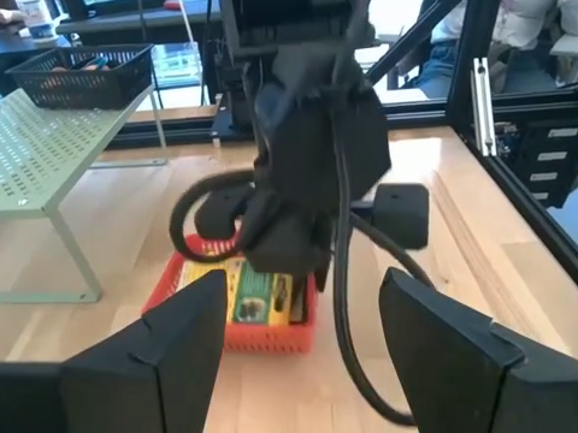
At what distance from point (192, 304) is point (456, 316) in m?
0.053

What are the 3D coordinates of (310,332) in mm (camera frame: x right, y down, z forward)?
(17, 97, 325)

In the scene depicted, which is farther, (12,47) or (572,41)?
(12,47)

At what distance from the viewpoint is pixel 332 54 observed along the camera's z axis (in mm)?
216

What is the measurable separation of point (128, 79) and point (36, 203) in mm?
229

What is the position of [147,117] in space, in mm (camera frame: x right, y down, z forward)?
(-282, -197, 759)

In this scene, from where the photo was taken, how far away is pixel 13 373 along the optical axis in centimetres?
3.3

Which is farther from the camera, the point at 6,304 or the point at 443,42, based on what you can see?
the point at 443,42

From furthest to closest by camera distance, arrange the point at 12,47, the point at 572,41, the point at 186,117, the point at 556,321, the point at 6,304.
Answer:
the point at 12,47
the point at 572,41
the point at 186,117
the point at 6,304
the point at 556,321

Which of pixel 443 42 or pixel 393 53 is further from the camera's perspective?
pixel 443 42

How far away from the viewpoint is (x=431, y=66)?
1392 millimetres

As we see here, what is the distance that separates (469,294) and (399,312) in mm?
351

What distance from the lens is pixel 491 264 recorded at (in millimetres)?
435

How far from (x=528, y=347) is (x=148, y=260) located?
0.450 meters

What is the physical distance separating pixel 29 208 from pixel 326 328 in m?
0.291

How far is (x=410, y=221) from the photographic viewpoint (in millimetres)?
289

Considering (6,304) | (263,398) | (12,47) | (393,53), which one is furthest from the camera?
(12,47)

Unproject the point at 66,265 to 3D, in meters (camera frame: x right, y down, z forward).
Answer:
(-0.275, 0.060, 0.462)

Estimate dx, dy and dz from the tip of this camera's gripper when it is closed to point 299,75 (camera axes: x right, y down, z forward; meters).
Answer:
(0.002, -0.097, 0.102)

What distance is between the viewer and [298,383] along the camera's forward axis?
0.334 meters

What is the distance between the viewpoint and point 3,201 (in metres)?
0.333

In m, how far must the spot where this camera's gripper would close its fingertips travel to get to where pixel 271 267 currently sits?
0.159

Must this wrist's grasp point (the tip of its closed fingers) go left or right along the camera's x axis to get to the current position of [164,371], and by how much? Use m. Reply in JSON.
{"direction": "left", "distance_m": 0.023}

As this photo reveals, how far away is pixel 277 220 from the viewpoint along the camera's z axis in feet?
0.850

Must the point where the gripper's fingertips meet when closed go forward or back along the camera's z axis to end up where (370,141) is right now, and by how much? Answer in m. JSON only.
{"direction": "forward", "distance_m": 0.096}

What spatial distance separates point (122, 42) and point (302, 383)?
93.3 centimetres

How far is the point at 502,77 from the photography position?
1.346m
